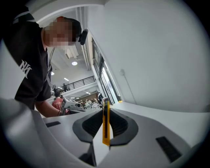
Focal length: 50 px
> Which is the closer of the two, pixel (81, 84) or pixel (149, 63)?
Pixel (149, 63).
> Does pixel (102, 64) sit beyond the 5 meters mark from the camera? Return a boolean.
False
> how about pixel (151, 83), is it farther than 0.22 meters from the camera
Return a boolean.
True
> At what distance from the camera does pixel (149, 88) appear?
Around 0.432 meters.
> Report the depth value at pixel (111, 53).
Around 0.880 meters.
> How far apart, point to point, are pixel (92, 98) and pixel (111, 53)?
Around 6.576 meters.
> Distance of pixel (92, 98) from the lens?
Around 6.553 meters.
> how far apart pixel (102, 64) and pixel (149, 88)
Around 2.277 meters.
